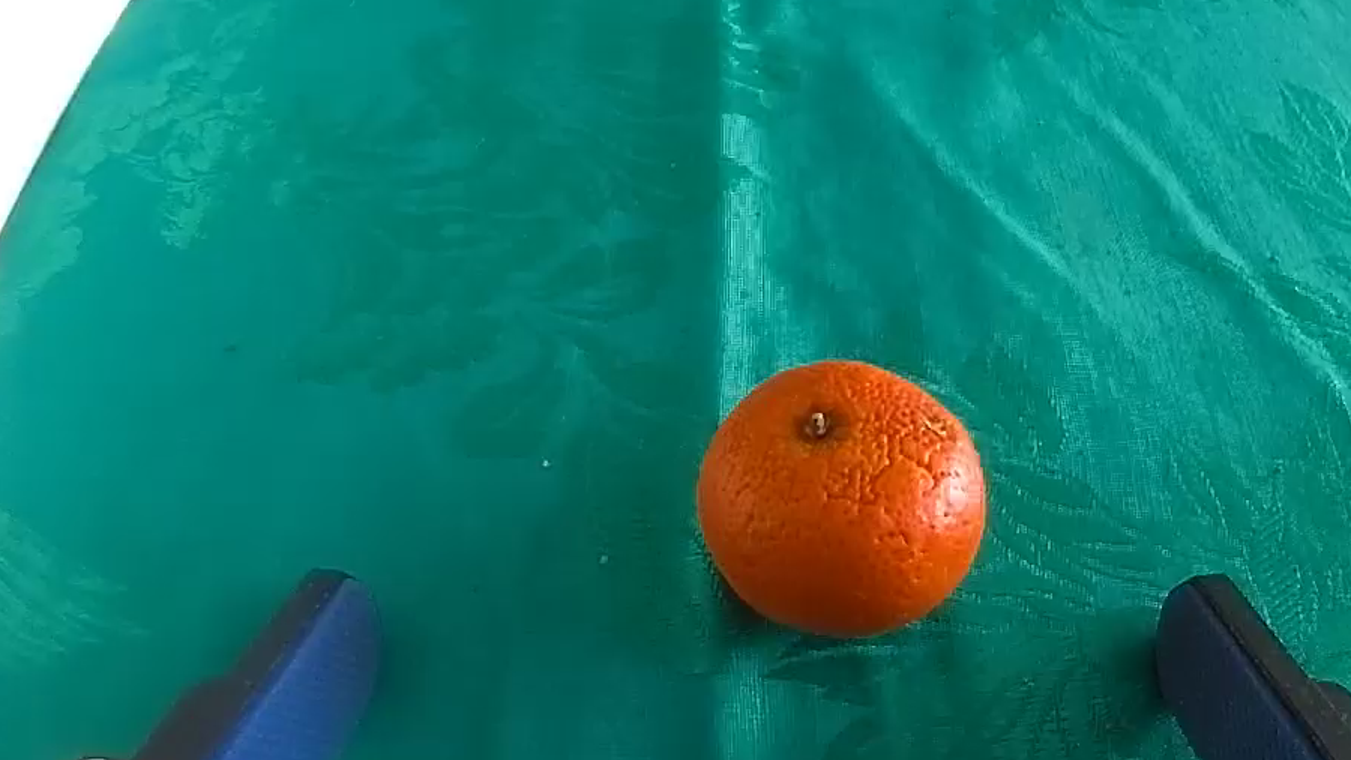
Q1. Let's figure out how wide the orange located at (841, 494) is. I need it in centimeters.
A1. 3.3 cm.

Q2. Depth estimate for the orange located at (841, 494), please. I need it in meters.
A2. 0.098 m.

